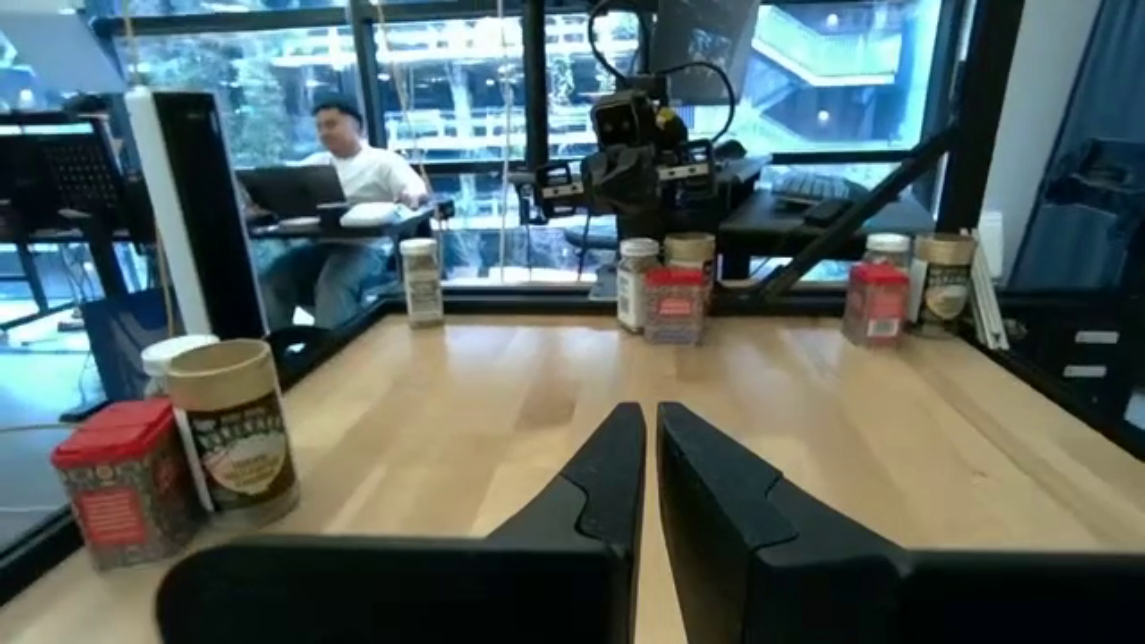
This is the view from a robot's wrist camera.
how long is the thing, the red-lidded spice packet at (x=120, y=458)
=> Approximately 9.5 cm
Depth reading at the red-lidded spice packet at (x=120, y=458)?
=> Approximately 32.3 cm
